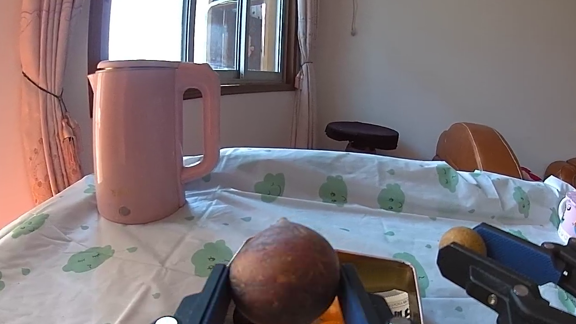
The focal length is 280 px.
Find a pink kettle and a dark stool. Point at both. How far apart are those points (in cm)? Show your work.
Pink kettle: pixel (141, 173), depth ≈ 32.4 cm
Dark stool: pixel (368, 138), depth ≈ 197.8 cm
Difference in the image plane ≈ 92.2 cm
Depth difference = 197.8 - 32.4 = 165.4 cm
Distance = √(difference in the image plane² + depth difference²) = √(92.2² + 165.4²) = 189.4 cm
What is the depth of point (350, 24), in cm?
214.3
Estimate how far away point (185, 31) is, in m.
1.197
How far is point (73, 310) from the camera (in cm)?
18.5
